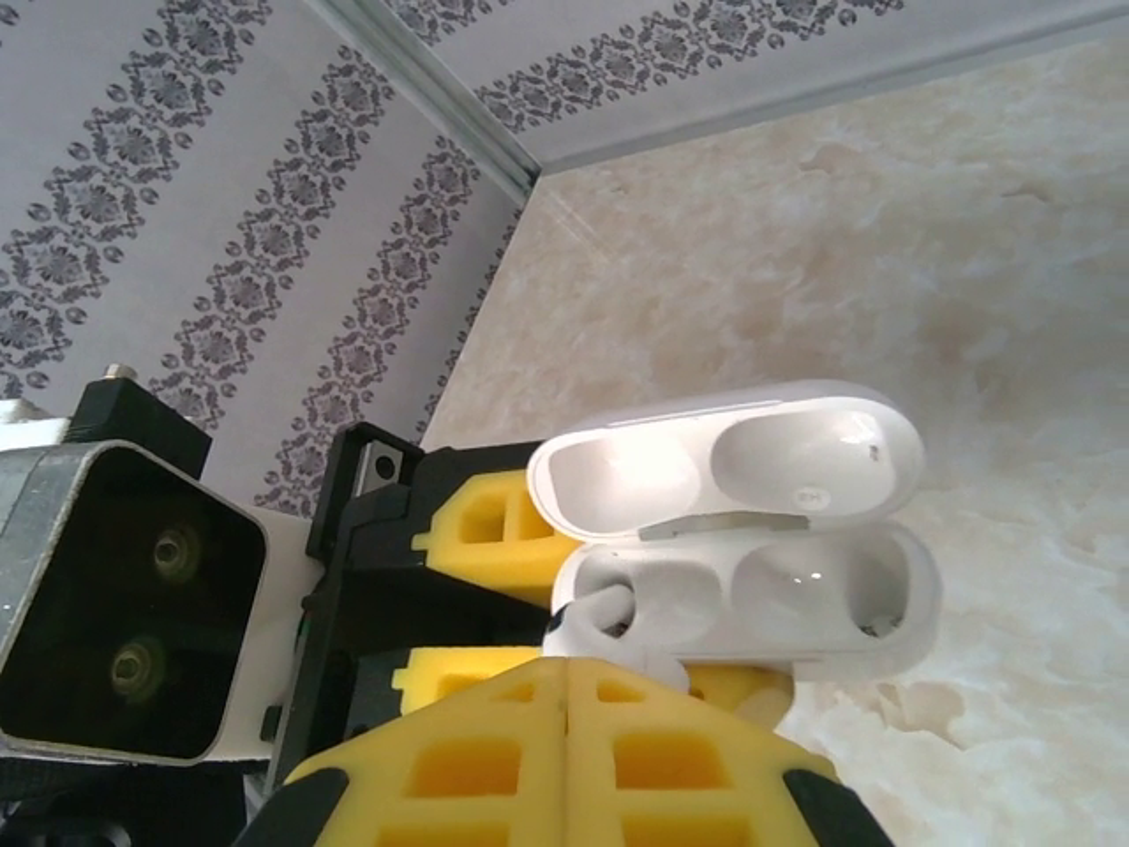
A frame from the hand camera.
### Hey, how wide's the white charging case at pixel [738, 507]? Report lengths in centimeters. Roughly is fine.
I'd estimate 5 cm.

### Estimate depth: the white charging case at pixel [738, 507]. Report lengths in centimeters. Roughly is fine.
It's roughly 11 cm from the lens.

